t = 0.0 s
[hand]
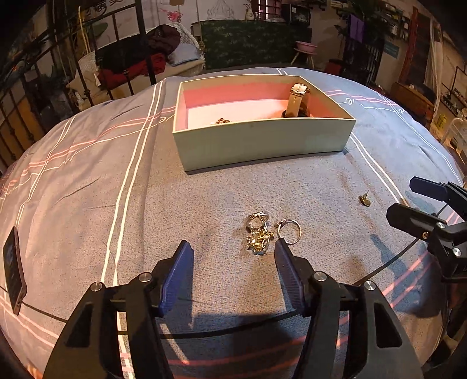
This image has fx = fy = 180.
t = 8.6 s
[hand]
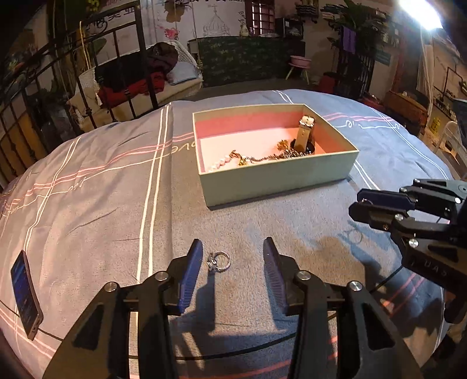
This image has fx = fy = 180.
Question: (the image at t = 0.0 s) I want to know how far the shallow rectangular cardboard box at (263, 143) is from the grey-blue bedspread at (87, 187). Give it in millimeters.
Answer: 231

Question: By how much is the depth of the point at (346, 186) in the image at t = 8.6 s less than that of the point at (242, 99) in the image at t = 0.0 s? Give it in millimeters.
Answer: 58

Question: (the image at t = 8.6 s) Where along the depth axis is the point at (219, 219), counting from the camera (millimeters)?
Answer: 183

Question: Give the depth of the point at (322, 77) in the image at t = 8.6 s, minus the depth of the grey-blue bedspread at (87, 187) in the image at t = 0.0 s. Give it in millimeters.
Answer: 1391

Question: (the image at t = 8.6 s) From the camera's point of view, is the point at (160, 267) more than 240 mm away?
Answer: no

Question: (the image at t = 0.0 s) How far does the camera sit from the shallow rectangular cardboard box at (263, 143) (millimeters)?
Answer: 167

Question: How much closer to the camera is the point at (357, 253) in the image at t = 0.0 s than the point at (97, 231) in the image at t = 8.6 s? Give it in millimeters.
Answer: 68

